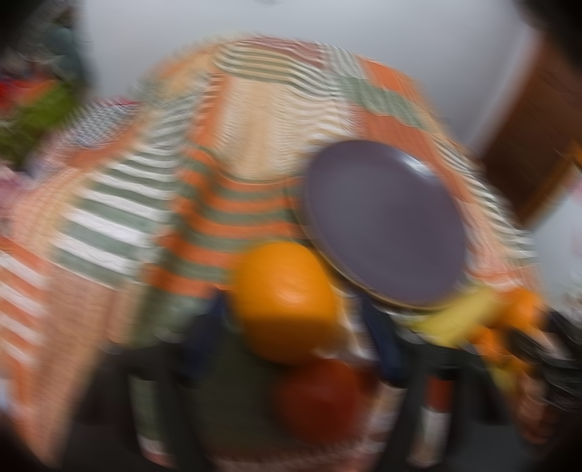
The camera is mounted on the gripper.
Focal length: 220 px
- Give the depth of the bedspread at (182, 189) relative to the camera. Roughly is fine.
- 14cm.
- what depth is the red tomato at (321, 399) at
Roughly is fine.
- 8cm.
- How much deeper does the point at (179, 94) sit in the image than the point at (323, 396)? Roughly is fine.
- 17cm.
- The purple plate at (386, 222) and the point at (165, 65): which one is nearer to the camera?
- The purple plate at (386, 222).
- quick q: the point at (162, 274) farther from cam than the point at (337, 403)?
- Yep.
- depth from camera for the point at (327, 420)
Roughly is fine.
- 7cm.
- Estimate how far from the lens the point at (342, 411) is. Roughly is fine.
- 7cm.
